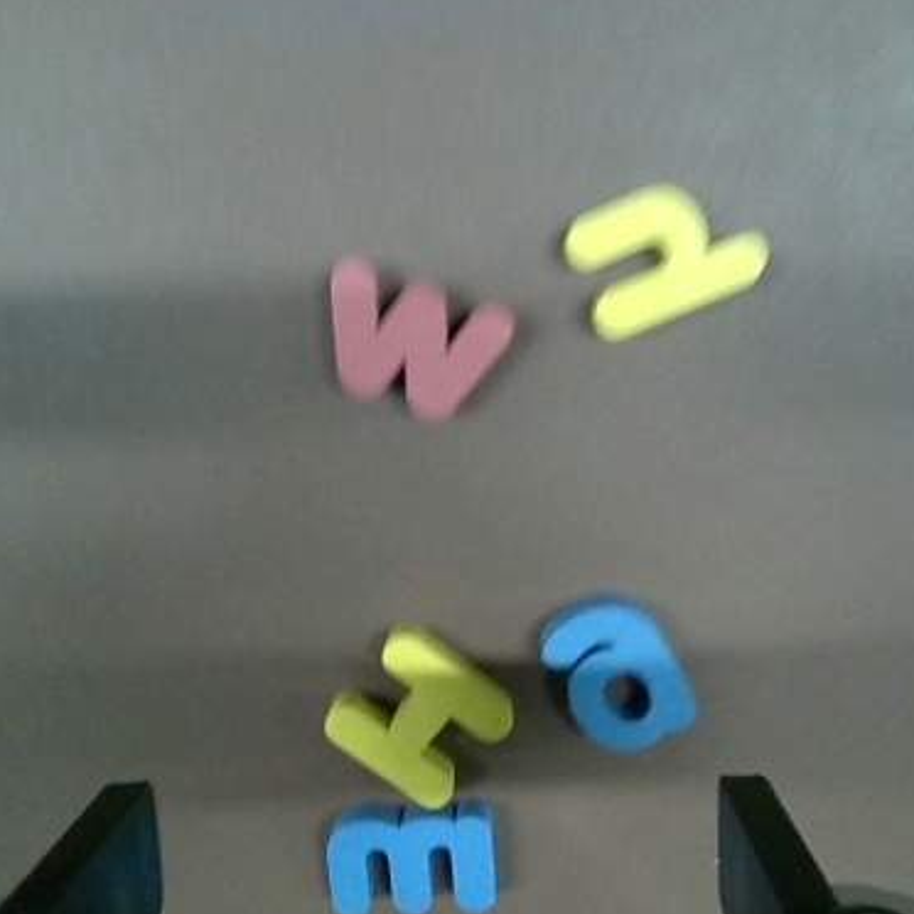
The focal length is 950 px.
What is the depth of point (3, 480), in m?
0.198
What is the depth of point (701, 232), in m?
0.179
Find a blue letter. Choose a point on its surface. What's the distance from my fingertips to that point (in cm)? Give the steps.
Where the fingertips would meet: at (441, 792), depth ~ 16.4 cm
Blue letter: at (396, 834), depth ~ 20.6 cm
Forward = object depth - fingertip depth = 20.6 - 16.4 = 4.2 cm
Right of the fingertips ~ -1.2 cm
Down from the fingertips ~ 2.5 cm
Straight-line distance = sqrt(forward**2 + right**2 + down**2) = sqrt(4.2**2 + (-1.2)**2 + 2.5**2) = 5.0 cm
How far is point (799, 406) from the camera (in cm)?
19.4
